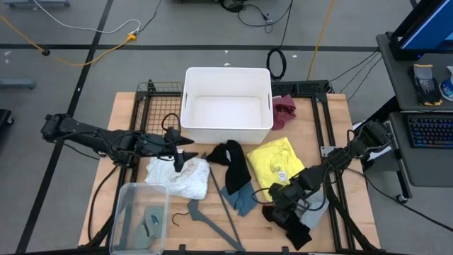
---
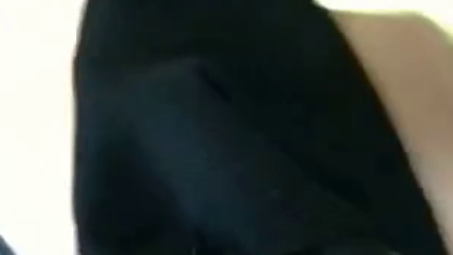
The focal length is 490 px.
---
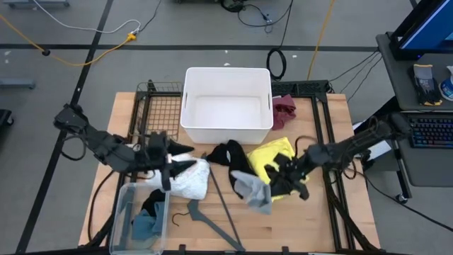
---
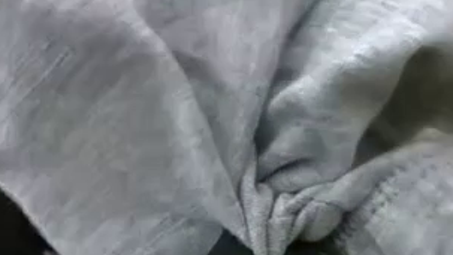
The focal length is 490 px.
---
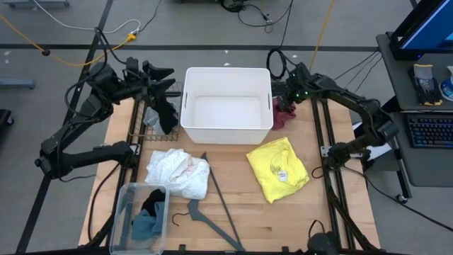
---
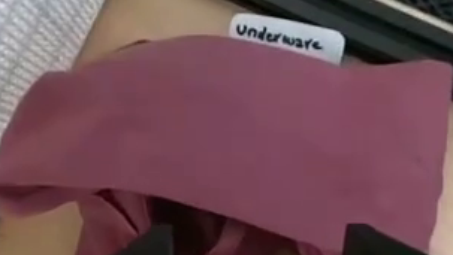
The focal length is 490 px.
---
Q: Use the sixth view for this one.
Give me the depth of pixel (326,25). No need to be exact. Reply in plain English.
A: Pixel (326,25) sits 9 inches from the camera.
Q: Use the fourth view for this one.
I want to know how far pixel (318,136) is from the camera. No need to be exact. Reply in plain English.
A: Pixel (318,136) sits 4 inches from the camera.
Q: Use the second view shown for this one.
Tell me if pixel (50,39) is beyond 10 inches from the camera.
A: No.
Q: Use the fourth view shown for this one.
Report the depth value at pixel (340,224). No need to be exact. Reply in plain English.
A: Pixel (340,224) lies at roughly 3 inches from the camera.
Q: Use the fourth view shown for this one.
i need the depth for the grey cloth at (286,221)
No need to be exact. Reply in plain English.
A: Along the camera's viewing axis, the grey cloth at (286,221) is 3 inches out.
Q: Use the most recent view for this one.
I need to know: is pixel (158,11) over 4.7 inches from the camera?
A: Yes.
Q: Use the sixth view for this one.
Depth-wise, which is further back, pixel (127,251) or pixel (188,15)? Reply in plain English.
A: Between pixel (188,15) and pixel (127,251), the one that lies farther from the camera is pixel (188,15).
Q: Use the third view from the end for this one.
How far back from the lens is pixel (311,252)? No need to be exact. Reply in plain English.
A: Along the camera's viewing axis, pixel (311,252) is 3 inches out.
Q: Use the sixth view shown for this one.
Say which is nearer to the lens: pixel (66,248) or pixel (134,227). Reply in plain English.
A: Of the two, pixel (66,248) and pixel (134,227), the one nearest the camera is pixel (134,227).
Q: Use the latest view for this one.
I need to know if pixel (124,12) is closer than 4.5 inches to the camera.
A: No.
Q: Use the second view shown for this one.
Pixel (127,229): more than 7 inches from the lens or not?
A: No.
